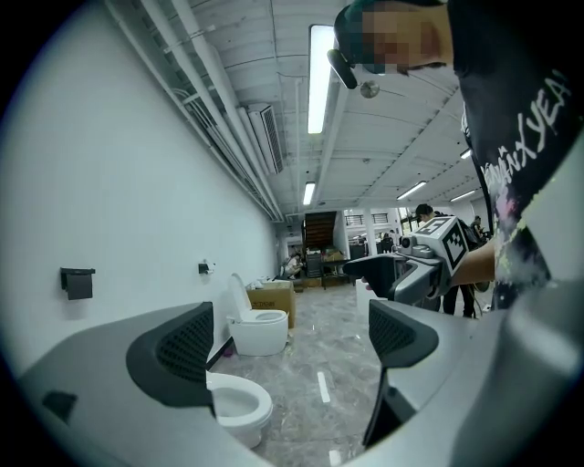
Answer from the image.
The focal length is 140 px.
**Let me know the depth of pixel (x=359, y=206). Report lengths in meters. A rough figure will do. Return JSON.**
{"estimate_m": 4.5}

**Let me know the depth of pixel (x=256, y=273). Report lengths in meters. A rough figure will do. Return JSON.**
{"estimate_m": 3.1}

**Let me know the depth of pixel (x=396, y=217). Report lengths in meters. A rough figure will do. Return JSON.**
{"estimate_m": 4.4}

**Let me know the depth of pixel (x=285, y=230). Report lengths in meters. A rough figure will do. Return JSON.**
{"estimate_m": 5.2}

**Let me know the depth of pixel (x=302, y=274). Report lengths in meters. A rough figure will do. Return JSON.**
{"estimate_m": 4.9}

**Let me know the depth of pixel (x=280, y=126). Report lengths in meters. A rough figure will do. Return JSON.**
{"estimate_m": 1.7}

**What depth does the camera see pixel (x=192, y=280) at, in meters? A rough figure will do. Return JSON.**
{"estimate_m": 1.1}

